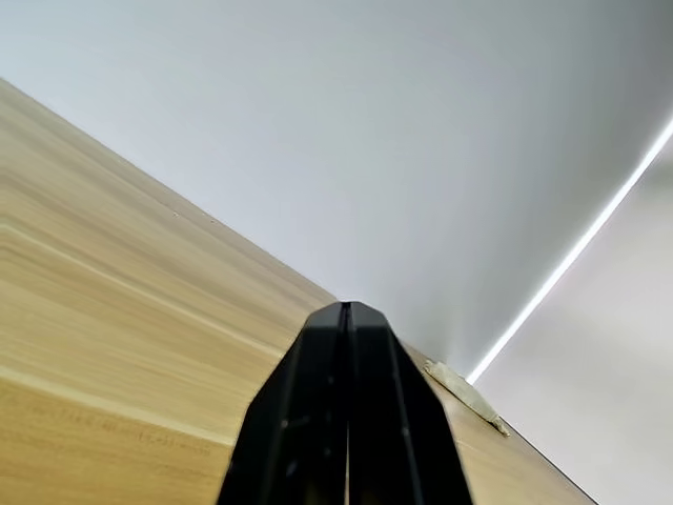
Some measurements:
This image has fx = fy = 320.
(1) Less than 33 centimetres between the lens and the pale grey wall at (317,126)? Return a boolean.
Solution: false
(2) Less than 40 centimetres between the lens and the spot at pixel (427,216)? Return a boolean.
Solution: false
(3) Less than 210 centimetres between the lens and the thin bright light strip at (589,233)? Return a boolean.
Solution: true
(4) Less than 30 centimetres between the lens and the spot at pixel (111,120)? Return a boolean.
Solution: false
